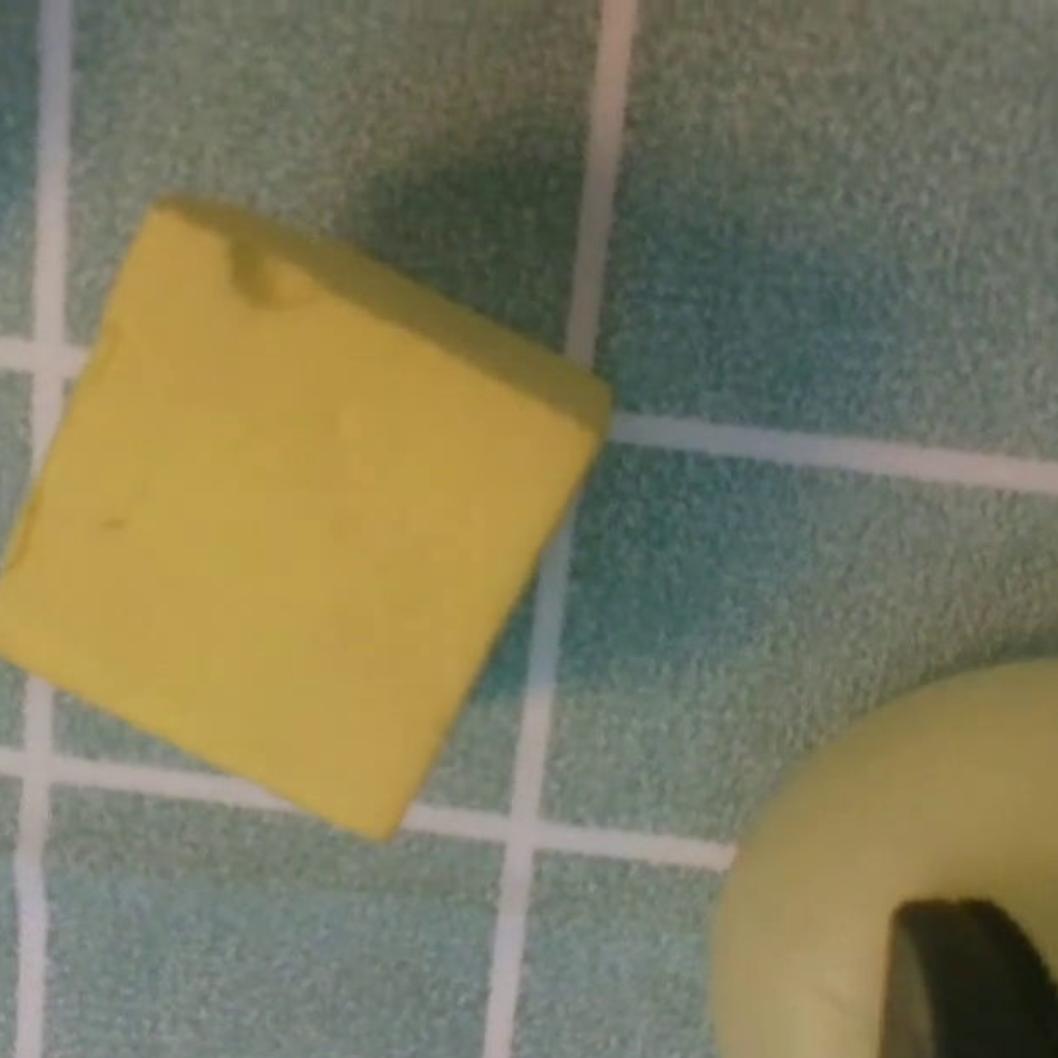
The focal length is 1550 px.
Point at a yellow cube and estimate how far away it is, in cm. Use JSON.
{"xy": [324, 456], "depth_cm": 11.0}
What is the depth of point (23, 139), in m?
0.142
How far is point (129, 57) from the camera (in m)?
0.139
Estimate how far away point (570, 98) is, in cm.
13.6
